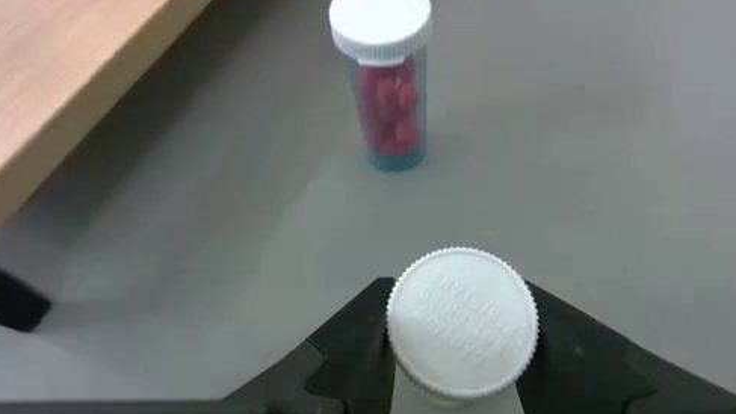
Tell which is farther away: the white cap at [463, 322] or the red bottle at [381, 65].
the red bottle
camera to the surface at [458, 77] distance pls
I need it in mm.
about 196 millimetres
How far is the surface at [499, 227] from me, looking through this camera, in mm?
about 163 millimetres
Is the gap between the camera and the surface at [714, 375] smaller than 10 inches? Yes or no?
yes
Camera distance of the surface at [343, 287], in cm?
about 16.0 centimetres
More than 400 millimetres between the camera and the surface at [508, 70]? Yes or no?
no
